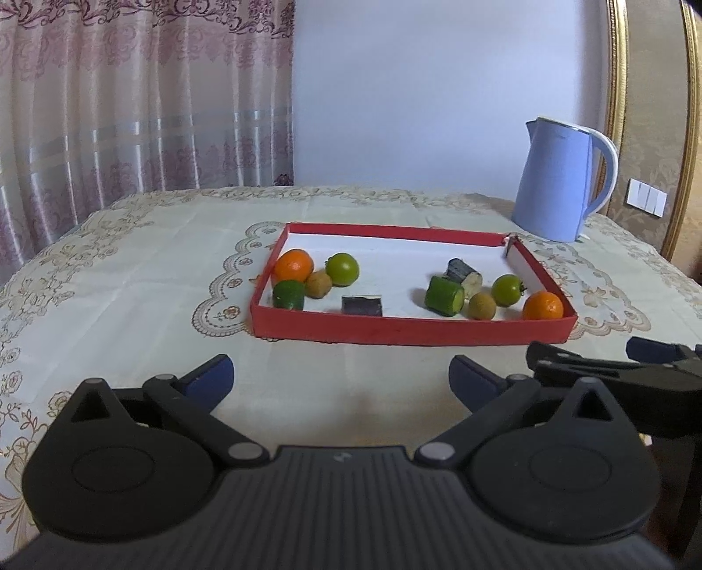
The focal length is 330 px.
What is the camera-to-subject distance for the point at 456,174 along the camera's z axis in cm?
115.2

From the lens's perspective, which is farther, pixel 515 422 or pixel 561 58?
pixel 561 58

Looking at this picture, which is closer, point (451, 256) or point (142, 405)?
point (142, 405)

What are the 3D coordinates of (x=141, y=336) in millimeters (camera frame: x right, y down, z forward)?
(-192, 56, 267)

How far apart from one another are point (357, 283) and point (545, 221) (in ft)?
1.391

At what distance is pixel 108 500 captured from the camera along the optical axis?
1.44 inches

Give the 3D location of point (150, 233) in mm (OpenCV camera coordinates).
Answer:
(-317, -74, 471)

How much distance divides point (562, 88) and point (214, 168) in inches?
49.24

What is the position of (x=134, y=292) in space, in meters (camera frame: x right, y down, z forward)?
(-0.243, 0.017, 0.326)

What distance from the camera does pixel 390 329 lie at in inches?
10.48

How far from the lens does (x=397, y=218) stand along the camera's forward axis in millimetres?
562

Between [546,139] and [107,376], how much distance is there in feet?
2.386

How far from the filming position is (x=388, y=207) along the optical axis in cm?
60.3

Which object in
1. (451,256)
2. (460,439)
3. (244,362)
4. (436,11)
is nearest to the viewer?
(460,439)

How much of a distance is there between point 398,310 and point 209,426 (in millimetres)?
270

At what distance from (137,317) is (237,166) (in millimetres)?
1031

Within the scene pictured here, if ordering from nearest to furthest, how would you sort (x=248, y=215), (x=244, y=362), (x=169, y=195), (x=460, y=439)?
(x=460, y=439) → (x=244, y=362) → (x=248, y=215) → (x=169, y=195)

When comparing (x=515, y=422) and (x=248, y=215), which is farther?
(x=248, y=215)

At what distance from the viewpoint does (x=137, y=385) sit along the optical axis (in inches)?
8.51

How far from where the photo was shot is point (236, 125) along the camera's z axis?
3.635 feet

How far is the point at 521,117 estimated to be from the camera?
943 mm

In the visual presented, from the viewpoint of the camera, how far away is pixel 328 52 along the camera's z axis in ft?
3.577

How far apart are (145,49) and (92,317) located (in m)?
0.825
